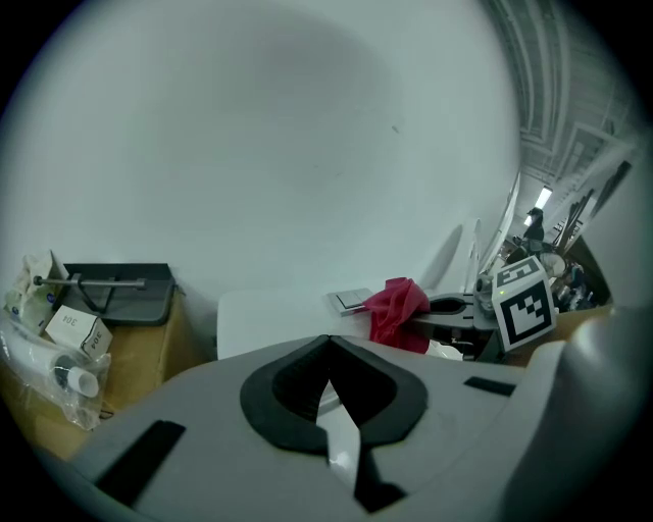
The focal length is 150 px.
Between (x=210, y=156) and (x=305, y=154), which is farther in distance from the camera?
(x=305, y=154)

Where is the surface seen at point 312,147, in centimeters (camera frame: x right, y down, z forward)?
(-2.4, -19.4, 22.7)

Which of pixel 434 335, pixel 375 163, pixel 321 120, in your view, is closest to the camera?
pixel 434 335

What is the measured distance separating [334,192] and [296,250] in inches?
5.57

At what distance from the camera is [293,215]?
279 mm

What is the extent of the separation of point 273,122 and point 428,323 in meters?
0.358

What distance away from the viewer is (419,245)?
0.521m

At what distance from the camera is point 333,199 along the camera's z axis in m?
0.295

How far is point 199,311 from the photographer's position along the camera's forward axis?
28.7cm

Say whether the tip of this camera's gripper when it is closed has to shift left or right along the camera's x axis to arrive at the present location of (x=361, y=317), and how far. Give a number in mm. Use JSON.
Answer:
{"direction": "right", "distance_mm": 43}

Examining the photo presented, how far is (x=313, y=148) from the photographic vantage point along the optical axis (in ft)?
0.752

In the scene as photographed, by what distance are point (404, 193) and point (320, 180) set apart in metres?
0.242

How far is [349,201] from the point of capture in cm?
31.3

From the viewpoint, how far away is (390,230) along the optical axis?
16.24 inches

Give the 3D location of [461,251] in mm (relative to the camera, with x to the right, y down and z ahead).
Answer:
(678, -47, 630)

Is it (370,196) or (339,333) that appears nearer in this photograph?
(339,333)

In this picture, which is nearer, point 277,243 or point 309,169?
point 309,169

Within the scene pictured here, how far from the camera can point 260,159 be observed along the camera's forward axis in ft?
0.674

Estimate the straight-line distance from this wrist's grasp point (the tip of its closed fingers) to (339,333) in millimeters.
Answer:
84

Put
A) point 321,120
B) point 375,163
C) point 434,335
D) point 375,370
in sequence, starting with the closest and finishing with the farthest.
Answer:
point 375,370 < point 434,335 < point 321,120 < point 375,163

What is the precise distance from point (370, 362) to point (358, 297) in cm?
17.6

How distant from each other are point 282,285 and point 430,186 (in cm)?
51.5

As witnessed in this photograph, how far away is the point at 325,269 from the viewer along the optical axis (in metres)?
0.383

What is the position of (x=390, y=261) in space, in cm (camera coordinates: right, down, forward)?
(20.9, 0.3, 48.8)

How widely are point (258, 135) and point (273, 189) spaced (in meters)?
0.090

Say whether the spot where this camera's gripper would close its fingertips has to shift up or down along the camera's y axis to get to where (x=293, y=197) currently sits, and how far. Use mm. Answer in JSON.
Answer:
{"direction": "up", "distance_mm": 167}

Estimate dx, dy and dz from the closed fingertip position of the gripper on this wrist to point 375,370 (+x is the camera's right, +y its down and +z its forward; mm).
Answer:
(15, -1, -48)
